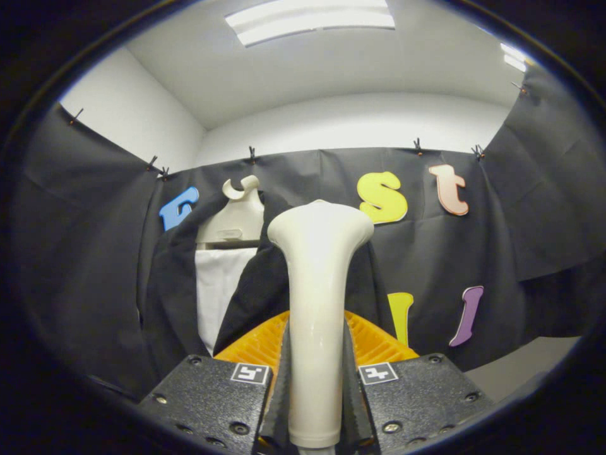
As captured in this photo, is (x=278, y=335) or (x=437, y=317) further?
(x=437, y=317)

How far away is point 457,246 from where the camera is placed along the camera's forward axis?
0.61m

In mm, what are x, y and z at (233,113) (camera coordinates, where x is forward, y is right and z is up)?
(1689, -749, 1344)

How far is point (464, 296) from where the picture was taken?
55.1 centimetres

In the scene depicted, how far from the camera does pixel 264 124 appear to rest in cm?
153.1

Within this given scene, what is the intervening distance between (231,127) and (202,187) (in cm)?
120.5

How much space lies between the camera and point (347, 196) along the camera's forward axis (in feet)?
2.56

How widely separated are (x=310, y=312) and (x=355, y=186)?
0.76 metres

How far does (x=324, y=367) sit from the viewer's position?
8.1cm

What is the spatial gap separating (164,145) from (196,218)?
1652 mm

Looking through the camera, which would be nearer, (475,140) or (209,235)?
(209,235)

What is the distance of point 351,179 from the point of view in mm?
812

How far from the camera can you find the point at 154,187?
0.91 m

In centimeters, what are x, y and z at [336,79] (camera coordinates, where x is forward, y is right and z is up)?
(131.9, 25.9, 151.8)

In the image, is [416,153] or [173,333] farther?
[416,153]

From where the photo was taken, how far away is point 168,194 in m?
0.92

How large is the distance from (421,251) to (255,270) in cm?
62.7

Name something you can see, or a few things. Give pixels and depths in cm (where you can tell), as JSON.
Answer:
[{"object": "dark jacket", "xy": [172, 284], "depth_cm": 25.0}, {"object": "white shirt", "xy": [218, 290], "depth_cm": 25.1}, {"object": "garment steamer", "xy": [318, 278]}, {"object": "cream hanger", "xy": [235, 218]}]
